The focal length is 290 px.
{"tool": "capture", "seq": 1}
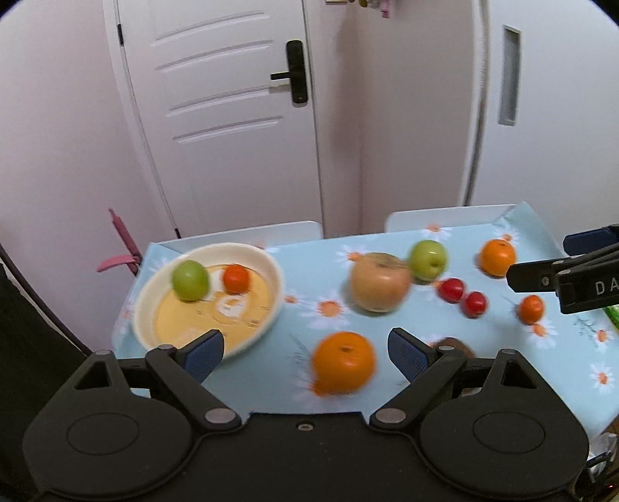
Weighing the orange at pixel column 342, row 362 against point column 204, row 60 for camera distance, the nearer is the orange at pixel column 342, row 362.
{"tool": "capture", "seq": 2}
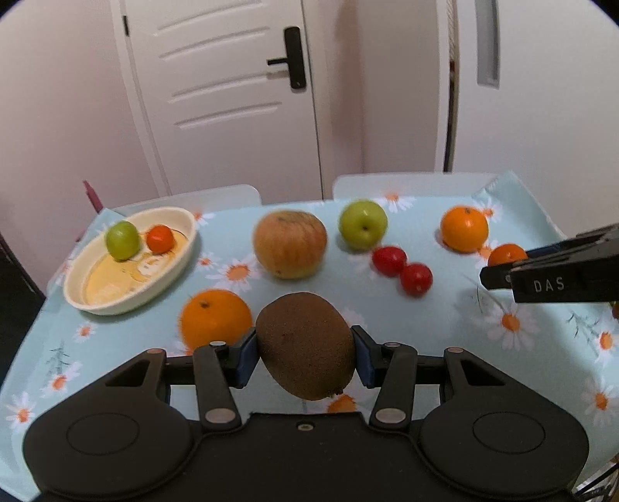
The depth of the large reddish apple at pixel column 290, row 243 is 25 centimeters.
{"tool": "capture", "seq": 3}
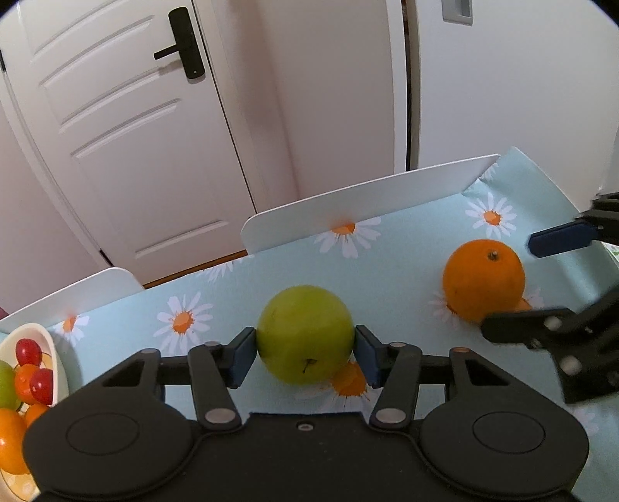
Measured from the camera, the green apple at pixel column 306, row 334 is 13 centimeters away.
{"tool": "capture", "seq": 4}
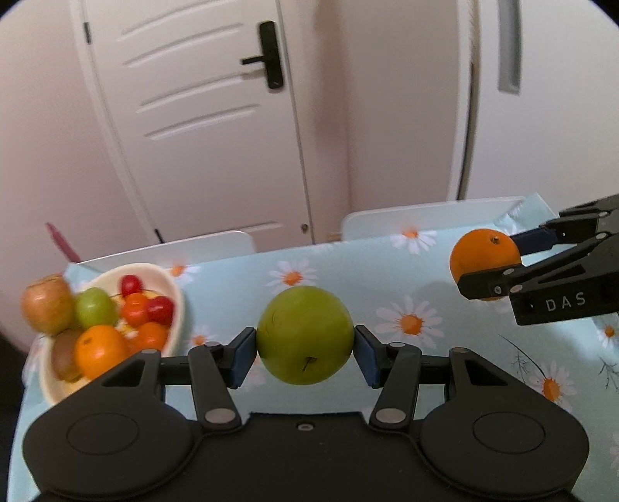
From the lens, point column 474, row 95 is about 29 centimeters away.
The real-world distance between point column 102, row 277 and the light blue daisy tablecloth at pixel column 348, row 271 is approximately 30 centimeters.
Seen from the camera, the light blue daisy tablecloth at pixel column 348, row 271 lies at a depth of 31 centimeters.
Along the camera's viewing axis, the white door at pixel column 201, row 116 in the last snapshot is 97 centimeters out.
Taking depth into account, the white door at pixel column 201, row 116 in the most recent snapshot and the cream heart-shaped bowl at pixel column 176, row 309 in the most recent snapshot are 100 centimeters apart.
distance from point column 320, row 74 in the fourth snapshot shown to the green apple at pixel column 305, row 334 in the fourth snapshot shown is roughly 108 centimeters
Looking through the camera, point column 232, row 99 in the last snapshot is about 94 centimeters away.
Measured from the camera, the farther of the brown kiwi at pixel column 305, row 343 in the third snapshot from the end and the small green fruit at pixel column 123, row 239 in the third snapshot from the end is the small green fruit.
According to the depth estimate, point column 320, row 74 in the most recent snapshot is 90 centimeters from the camera.
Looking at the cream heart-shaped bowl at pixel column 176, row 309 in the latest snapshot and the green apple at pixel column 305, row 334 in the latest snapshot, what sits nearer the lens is the green apple.
